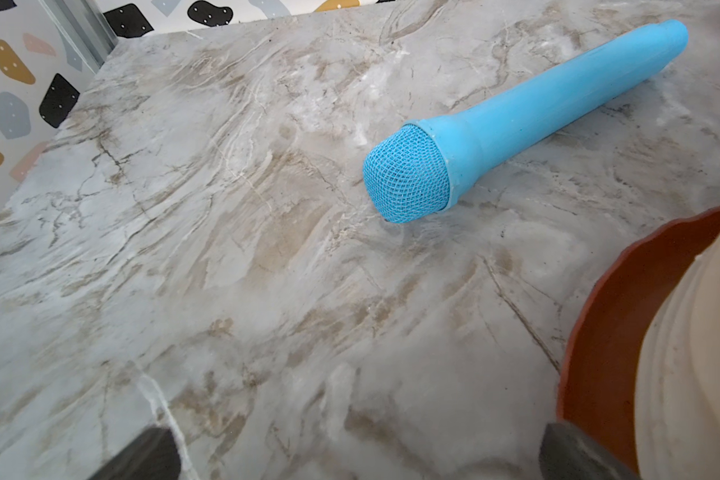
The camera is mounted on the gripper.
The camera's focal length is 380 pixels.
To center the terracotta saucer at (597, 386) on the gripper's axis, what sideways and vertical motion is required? 95 millimeters to the right; 32 millimeters down
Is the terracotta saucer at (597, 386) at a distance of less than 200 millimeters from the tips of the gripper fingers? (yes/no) Yes
